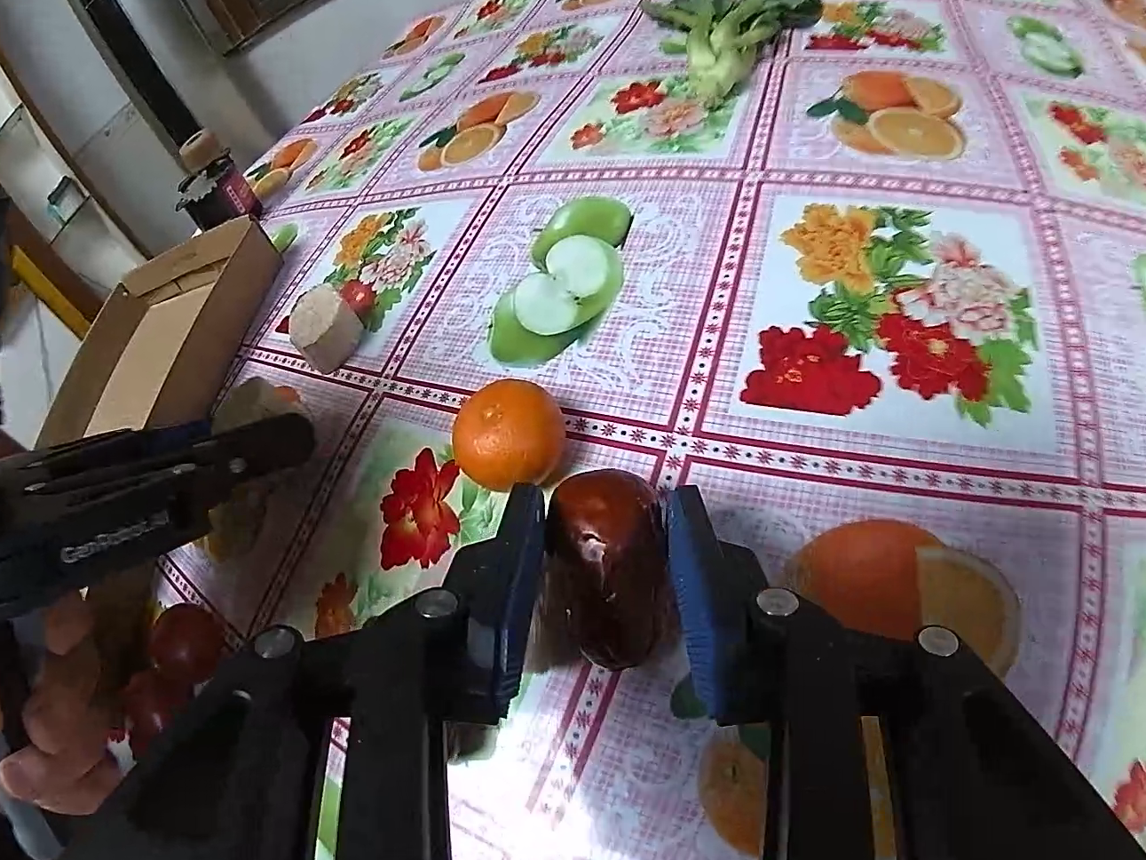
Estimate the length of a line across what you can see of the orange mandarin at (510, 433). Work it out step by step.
Physical size ≈ 3.4 cm
Opposite edges: (452, 436), (566, 432)
Apparent size = √((566 − 452)² + (436 − 432)²) = 114 px
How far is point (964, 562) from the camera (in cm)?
10.8
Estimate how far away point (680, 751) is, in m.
0.105
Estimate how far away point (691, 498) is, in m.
0.110
